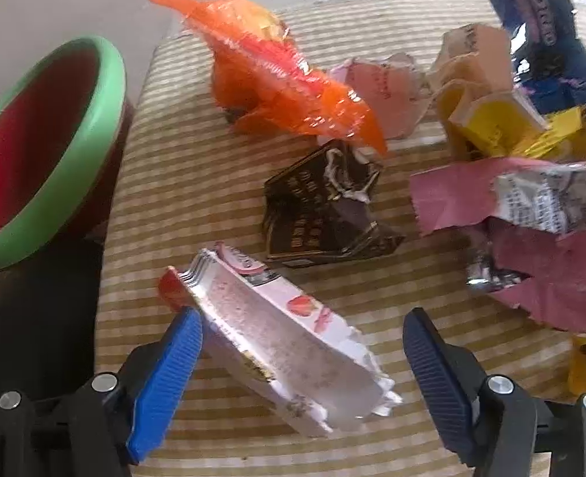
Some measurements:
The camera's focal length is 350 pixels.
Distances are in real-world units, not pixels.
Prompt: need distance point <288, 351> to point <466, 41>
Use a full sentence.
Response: Measured in 3D, the distance from point <288, 351> to point <466, 41> is 19.3 cm.

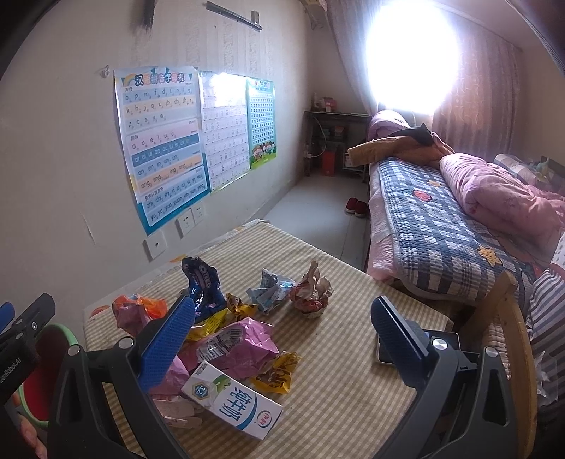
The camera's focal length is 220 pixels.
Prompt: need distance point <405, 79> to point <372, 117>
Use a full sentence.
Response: Measured in 3D, the distance from point <405, 79> to point <372, 117> is 75.8 cm.

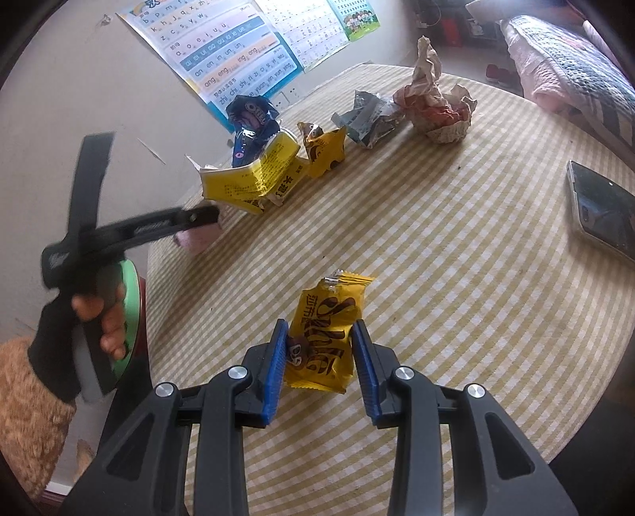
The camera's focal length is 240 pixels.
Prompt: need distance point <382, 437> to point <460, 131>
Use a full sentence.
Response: Measured in 3D, the distance from point <382, 437> to point <460, 131> is 22.5 cm.

